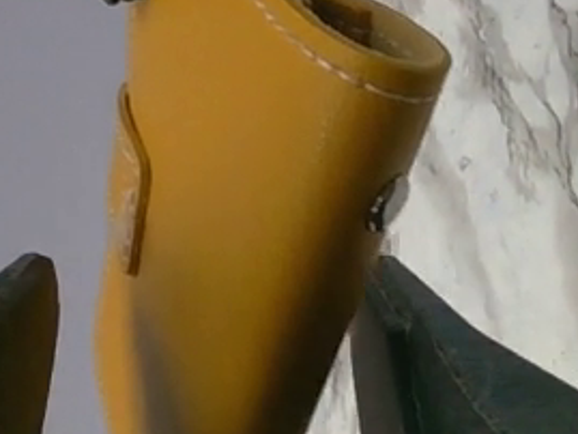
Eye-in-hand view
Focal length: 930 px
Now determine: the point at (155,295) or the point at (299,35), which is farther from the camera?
point at (155,295)

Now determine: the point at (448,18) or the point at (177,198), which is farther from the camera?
point at (448,18)

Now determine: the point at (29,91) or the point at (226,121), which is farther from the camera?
point at (29,91)

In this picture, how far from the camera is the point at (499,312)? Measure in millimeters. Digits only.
389

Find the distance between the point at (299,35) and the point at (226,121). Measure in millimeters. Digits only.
21

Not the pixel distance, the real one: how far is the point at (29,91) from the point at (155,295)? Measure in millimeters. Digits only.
560

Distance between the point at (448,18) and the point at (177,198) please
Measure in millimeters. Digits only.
321

